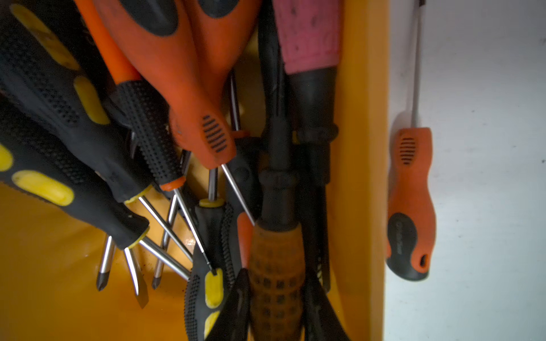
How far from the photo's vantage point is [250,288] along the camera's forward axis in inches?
3.07

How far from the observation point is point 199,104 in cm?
7.4

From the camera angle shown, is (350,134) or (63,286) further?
(63,286)

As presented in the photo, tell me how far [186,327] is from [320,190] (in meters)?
0.104

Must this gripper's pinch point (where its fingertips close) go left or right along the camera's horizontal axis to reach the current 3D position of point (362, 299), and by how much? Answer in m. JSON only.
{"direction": "right", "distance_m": 0.032}

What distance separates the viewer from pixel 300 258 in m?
0.079

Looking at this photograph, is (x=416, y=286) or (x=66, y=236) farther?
(x=416, y=286)

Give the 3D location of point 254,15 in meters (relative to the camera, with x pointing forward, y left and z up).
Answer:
(0.079, 0.008, 0.059)

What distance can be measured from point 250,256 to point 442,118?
131mm

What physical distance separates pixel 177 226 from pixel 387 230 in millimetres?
135

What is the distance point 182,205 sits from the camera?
10.0 centimetres

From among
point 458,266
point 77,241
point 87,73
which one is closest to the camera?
point 87,73

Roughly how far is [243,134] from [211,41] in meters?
0.040

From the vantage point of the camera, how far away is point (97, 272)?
116mm

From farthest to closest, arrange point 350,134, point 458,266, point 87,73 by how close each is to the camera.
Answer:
1. point 458,266
2. point 87,73
3. point 350,134

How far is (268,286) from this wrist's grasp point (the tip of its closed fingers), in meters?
0.023

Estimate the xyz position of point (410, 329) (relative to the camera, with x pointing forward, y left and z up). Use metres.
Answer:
(0.145, -0.104, -0.114)

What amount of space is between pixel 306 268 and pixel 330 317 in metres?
0.025

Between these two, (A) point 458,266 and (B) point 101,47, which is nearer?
(B) point 101,47

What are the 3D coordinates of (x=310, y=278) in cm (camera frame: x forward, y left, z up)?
(8.1, -1.6, -4.3)

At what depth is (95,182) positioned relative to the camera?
0.091 meters

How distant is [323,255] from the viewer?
9.5 centimetres

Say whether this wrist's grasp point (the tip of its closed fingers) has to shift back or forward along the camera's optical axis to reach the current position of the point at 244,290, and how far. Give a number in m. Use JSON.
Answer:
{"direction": "back", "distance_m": 0.021}

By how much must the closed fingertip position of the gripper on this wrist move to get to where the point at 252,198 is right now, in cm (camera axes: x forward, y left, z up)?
(0.5, 1.2, 3.6)

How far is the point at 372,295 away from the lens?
0.064m

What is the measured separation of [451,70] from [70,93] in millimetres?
187

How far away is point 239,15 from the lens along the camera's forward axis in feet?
0.247
